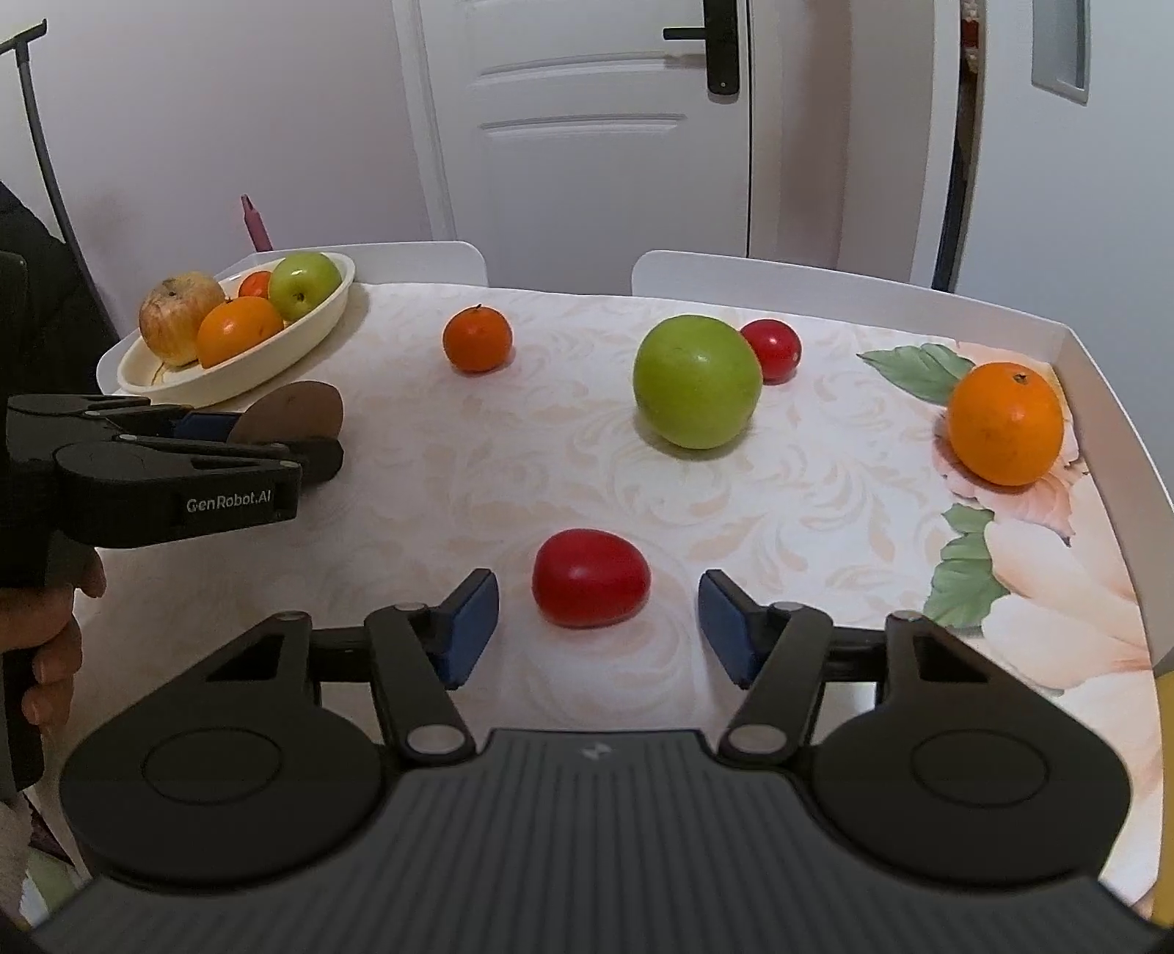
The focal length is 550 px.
1. Determine whether the green apple at (695, 376) or the small red tomato at (593, 577) is closer to the camera.
the small red tomato
2. So how far away from us is the orange at (1004, 419) in this picture? (Unit: inches)
6.9 in
3. What gripper opening do I need for the green apple at (695, 376)? (Unit: inches)
2.0 in
4. Find the true width of the small red tomato at (593, 577). (Unit: inches)
1.4 in
